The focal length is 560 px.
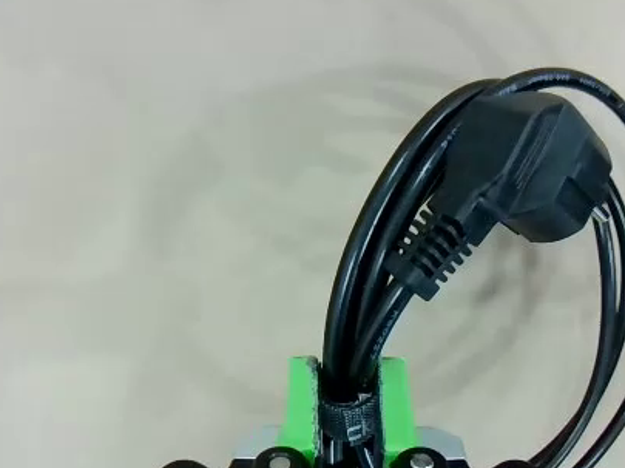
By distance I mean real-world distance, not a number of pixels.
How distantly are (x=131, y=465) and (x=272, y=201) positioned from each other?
15.1 cm

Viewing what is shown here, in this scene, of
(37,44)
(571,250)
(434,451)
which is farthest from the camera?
(571,250)

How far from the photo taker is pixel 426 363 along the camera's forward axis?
0.818 feet

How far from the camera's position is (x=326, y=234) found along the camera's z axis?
0.23 meters

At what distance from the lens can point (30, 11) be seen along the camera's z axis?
0.670 feet

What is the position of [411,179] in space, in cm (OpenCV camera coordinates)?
(2.5, -1.4, 13.8)

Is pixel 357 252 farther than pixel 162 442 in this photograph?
No

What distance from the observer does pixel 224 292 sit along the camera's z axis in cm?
23.6

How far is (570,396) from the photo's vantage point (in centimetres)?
25.9

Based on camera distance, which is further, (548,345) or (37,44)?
(548,345)

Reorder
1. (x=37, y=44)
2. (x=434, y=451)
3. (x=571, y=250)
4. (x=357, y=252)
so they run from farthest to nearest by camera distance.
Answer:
(x=571, y=250)
(x=37, y=44)
(x=357, y=252)
(x=434, y=451)

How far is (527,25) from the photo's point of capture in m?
0.22

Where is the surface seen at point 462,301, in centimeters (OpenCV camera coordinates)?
(6.7, 3.0, 24.3)

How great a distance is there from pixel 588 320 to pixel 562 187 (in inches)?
5.67

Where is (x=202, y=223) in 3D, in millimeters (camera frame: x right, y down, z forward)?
(-45, -5, 229)

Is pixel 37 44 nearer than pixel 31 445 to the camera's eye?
Yes

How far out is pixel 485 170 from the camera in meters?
0.13

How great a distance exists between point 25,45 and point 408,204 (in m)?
0.18

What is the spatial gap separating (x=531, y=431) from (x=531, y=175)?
0.19m

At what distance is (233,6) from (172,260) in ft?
0.35

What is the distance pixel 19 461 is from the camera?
25.2 centimetres

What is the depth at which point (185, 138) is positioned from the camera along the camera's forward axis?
0.725 ft

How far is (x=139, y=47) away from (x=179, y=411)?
0.534ft
